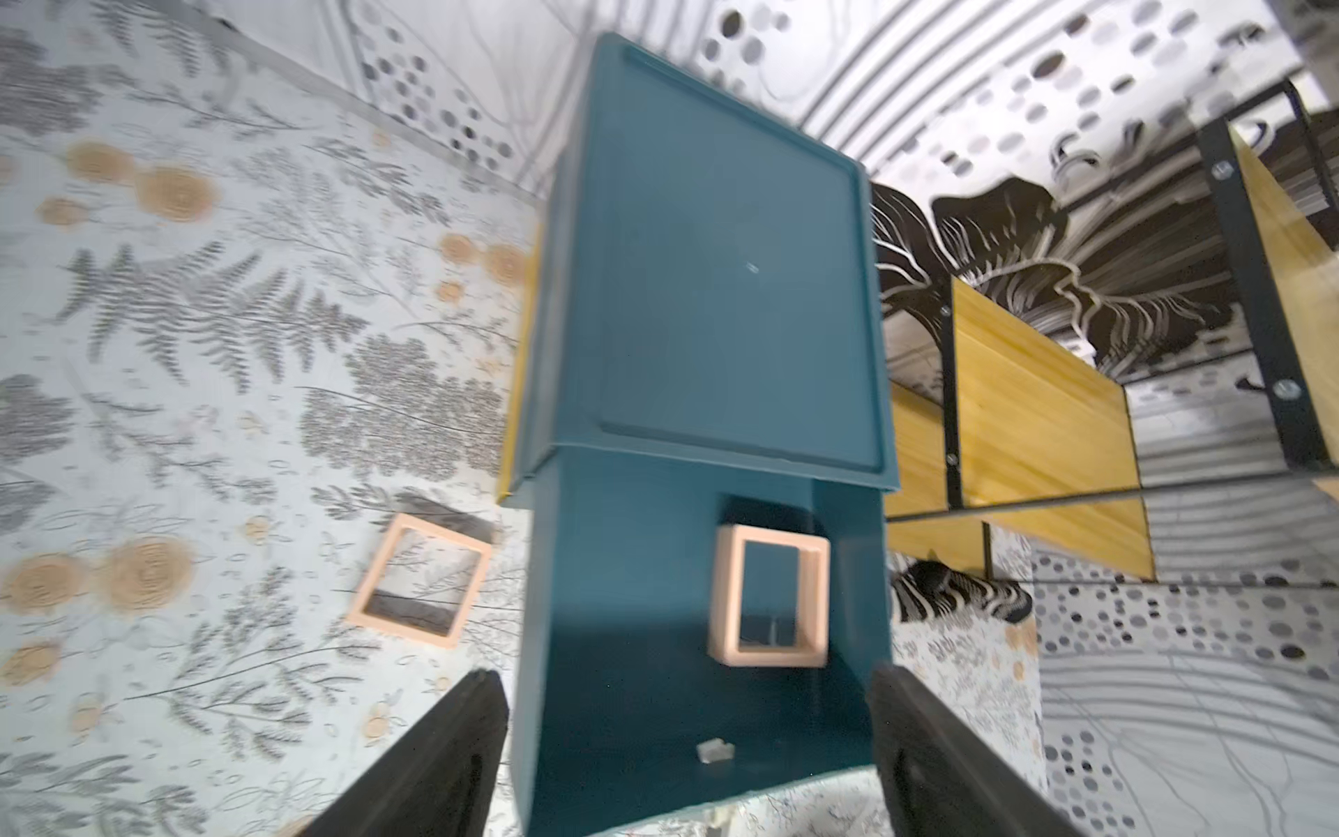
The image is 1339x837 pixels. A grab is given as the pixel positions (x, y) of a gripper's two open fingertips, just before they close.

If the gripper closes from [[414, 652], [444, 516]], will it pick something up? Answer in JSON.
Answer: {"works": false, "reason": "blocked"}

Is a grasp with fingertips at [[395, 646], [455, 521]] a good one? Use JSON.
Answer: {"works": false, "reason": "blocked"}

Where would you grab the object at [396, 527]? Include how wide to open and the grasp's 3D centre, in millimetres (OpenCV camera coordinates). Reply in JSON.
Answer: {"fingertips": [[369, 550], [469, 633]], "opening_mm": 90, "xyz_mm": [-185, 116, 335]}

